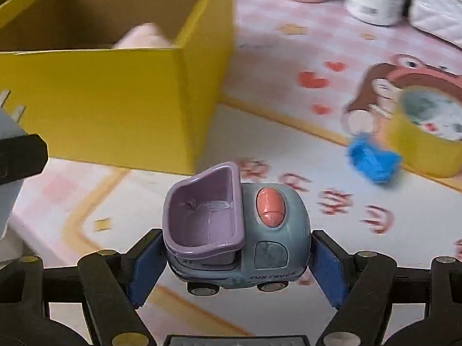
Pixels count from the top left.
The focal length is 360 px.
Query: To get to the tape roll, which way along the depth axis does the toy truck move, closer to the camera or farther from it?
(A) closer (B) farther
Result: (B)
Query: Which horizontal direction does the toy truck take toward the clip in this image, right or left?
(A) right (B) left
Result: (A)
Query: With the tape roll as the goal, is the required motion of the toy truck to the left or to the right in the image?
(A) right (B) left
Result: (A)
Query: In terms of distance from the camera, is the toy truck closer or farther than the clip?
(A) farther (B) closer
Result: (B)
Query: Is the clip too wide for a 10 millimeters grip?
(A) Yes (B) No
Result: (A)
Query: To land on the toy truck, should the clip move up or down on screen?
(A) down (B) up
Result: (A)
